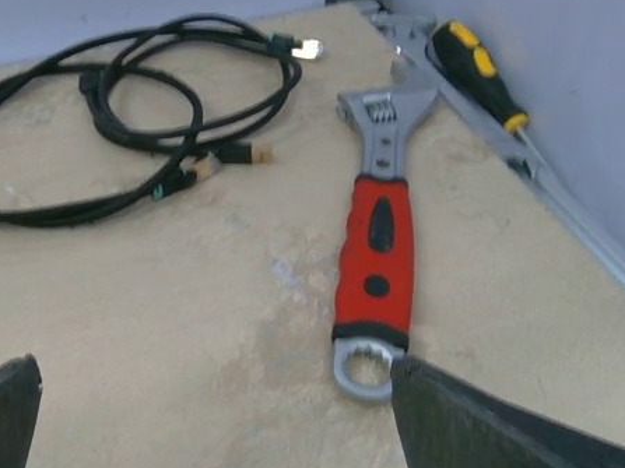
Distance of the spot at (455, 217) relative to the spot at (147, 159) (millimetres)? Roughly 182 mm.
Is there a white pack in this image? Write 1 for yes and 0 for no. 0
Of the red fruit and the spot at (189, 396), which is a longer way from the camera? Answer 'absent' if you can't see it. absent
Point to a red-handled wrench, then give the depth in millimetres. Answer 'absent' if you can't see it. (375, 250), 304 mm
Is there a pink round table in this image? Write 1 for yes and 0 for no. 0
